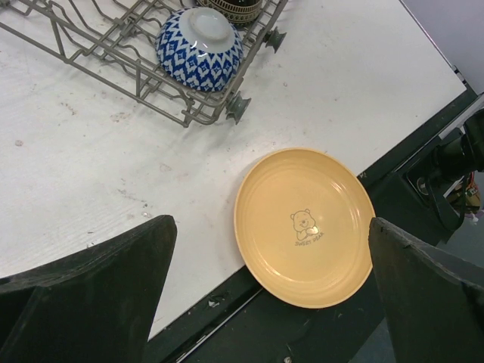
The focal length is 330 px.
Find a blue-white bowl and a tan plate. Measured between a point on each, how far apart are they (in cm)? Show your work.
Blue-white bowl: pixel (198, 41), depth ≈ 38.7 cm
Tan plate: pixel (303, 215), depth ≈ 43.0 cm
Gap across the image ≈ 24.5 cm
Depth gap = 43.0 - 38.7 = 4.3 cm
Straight-line distance = √(gap across the image² + depth gap²) = √(24.5² + 4.3²) = 24.9 cm
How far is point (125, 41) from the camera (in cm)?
41.3
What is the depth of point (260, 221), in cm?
40.6
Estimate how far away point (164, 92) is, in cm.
40.7
